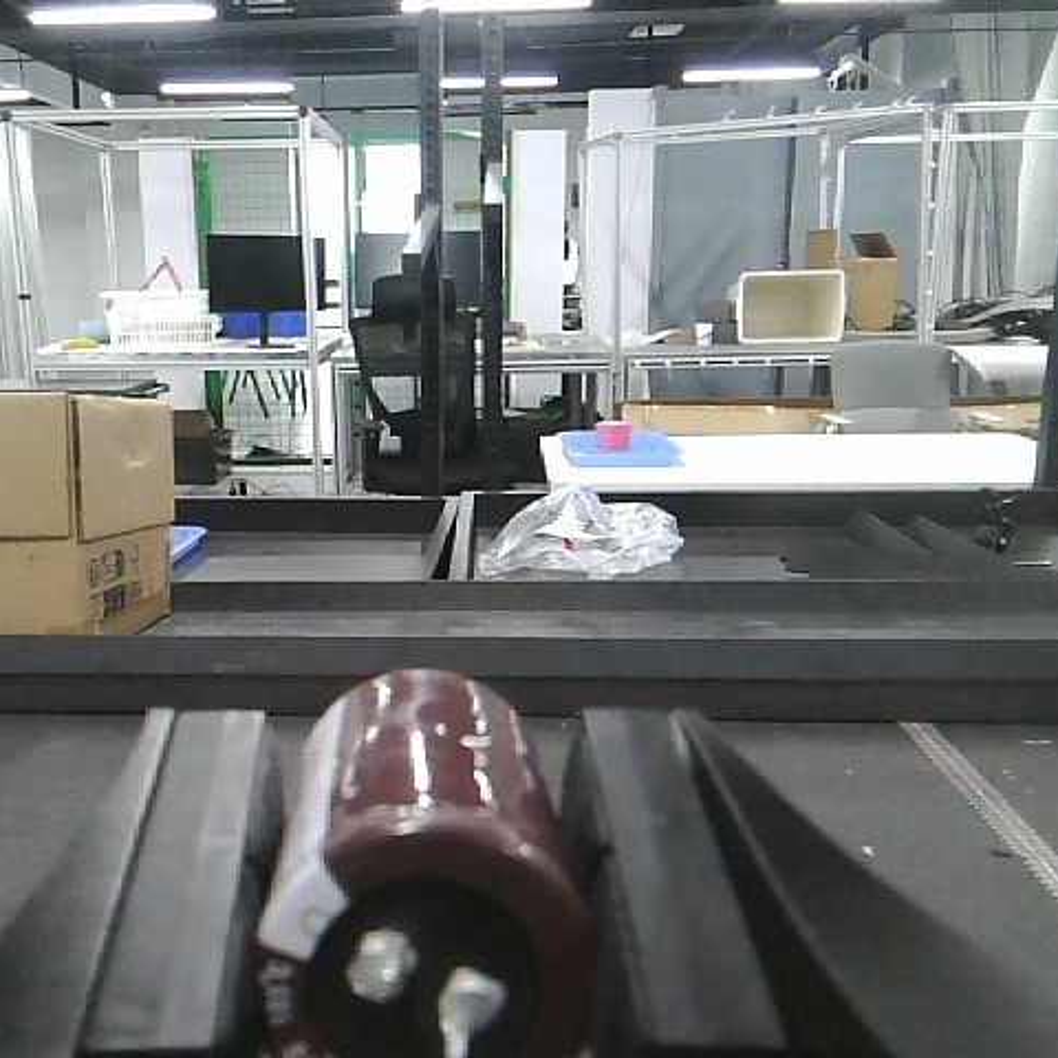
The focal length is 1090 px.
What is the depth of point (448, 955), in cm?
8.5
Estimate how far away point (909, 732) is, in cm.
89.6
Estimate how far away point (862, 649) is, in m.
0.899
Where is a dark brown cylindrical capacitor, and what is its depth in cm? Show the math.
Pixel: (422, 862)
Opposite edges: (278, 862), (569, 862)
Apparent size = 569 − 278 = 291 px
Real size ≈ 2.4 cm
Depth = focal length × real size ÷ apparent size = 1090 × 2.4 ÷ 291 = 9.0 cm
